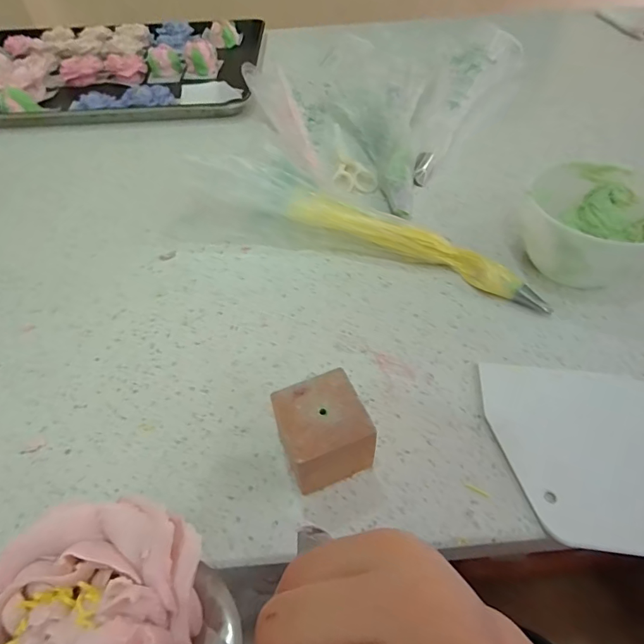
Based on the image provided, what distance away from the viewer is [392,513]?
0.885ft

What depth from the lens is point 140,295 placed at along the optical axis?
1.327ft

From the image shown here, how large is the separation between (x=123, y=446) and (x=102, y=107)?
55.6cm

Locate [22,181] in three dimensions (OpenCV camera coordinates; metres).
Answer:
(-0.378, -0.177, 0.549)

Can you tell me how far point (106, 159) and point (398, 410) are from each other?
511 millimetres

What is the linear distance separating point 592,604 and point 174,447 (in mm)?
1152

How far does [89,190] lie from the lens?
1.741 ft

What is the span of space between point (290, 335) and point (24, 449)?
208mm

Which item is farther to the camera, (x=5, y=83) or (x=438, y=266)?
(x=5, y=83)

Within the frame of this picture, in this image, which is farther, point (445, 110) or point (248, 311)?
point (445, 110)

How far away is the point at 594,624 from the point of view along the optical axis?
3.226ft

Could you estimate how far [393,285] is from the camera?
40.1cm

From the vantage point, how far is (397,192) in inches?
18.35

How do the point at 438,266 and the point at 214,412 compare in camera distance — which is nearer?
the point at 214,412

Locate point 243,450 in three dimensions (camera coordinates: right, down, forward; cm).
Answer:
(-5.4, 8.9, 30.1)

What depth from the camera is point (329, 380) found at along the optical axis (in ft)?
0.91

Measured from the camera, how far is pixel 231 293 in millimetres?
400

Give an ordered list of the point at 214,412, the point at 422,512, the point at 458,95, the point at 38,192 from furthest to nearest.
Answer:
1. the point at 458,95
2. the point at 38,192
3. the point at 214,412
4. the point at 422,512

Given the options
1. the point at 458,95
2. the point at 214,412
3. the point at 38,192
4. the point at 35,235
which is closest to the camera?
the point at 214,412

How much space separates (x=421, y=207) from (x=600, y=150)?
30.1cm

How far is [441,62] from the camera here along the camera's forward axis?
65.9 centimetres

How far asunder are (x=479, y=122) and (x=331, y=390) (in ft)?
1.73

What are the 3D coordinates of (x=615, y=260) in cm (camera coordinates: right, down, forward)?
(22.9, -4.8, 34.0)
